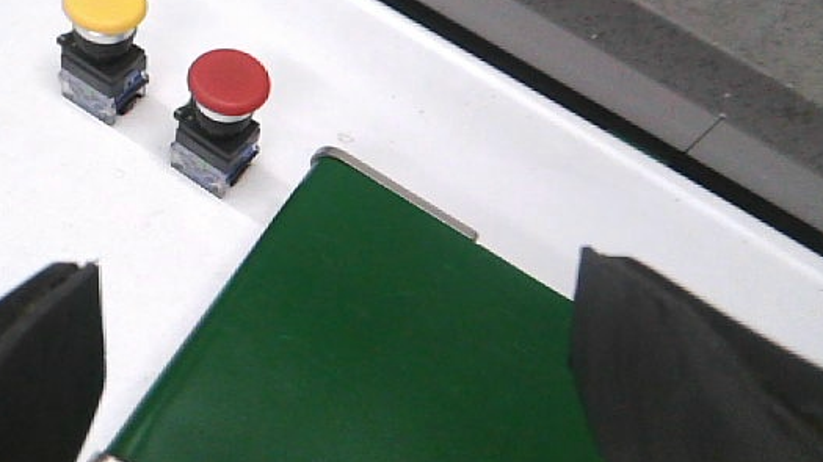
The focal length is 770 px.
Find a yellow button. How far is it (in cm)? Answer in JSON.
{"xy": [102, 2], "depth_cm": 36.0}
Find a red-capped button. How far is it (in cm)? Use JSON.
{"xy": [228, 80], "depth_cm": 34.9}
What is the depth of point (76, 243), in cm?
36.5
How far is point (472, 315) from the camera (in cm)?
31.6
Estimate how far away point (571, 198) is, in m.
0.458
